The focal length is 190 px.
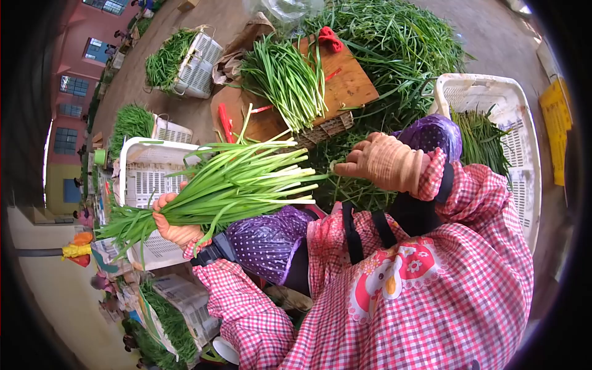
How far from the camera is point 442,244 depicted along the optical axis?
8.02 inches

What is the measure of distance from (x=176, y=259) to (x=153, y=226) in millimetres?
386

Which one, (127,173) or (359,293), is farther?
(127,173)

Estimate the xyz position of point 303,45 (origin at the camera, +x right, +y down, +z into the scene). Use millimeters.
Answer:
(47, -478, 585)

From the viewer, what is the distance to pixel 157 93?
152.4cm

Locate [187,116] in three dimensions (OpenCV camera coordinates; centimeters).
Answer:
(-80.0, -44.7, 125.5)

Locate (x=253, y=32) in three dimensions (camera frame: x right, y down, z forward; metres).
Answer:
(-0.219, -0.825, 0.859)

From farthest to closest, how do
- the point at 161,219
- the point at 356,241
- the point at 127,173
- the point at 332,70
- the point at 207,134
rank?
the point at 207,134 → the point at 127,173 → the point at 332,70 → the point at 356,241 → the point at 161,219

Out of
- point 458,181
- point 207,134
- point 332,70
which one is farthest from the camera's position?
point 207,134

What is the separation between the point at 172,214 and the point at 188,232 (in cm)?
4.9

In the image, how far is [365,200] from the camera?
2.326 feet

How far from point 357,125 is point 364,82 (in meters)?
0.251

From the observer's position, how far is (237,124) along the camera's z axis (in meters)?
0.689

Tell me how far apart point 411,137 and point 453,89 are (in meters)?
0.304

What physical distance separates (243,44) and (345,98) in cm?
87.1

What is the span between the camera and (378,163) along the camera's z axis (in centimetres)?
26.0

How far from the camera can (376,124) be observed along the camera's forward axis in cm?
70.1

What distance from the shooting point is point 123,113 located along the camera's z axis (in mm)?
833

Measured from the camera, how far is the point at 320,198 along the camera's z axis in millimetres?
826

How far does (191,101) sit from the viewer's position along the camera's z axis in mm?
1232

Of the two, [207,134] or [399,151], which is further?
[207,134]

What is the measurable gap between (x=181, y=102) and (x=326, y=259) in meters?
1.567

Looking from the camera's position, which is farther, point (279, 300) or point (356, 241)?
point (279, 300)
